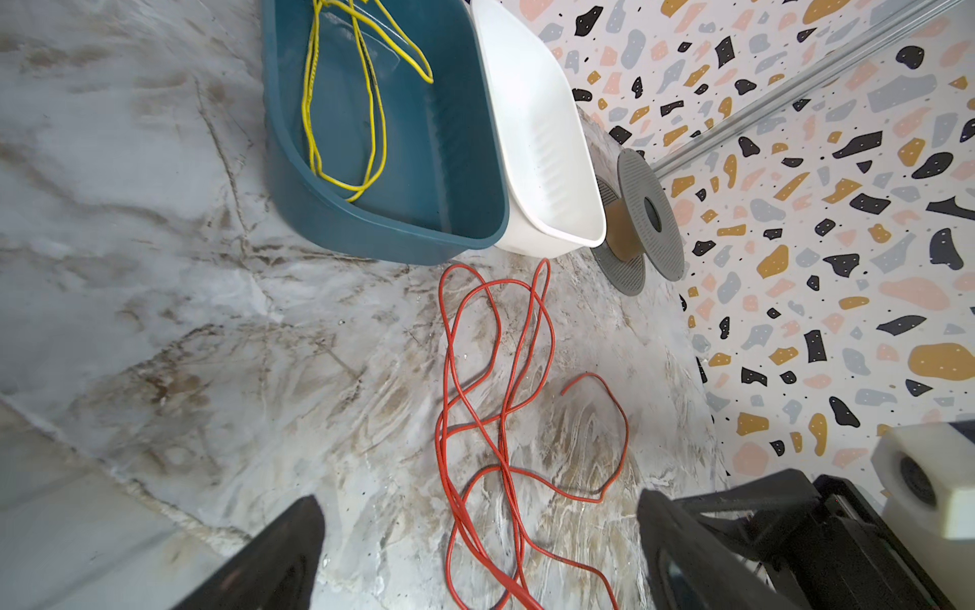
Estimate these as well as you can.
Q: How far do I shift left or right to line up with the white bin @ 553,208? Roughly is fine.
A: 10 centimetres to the right
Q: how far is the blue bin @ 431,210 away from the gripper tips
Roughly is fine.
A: 25 centimetres
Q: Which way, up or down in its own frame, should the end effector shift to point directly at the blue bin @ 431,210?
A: up
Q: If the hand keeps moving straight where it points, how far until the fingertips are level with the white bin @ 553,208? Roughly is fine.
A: 38 centimetres
